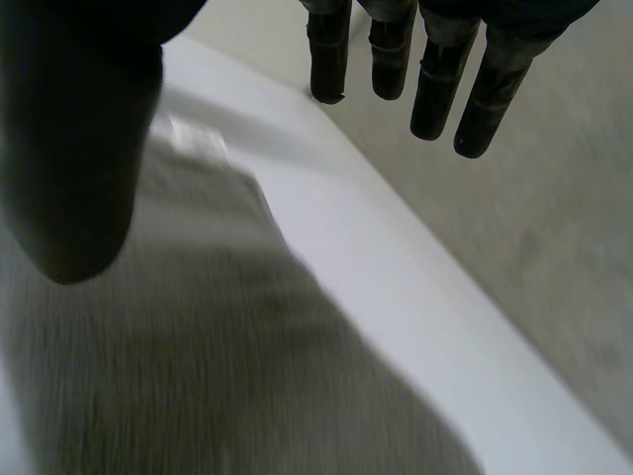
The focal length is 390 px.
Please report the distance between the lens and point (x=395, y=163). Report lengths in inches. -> Approximately 31.0 in.
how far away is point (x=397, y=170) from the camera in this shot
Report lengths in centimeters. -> About 78.3 cm from the camera.
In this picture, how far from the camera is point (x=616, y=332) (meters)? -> The depth is 0.537 m.
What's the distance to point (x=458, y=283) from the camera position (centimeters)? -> 61.0 cm from the camera.
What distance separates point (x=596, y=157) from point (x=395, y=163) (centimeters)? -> Around 33.5 cm, point to point.
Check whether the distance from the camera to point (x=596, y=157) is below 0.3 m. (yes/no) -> no
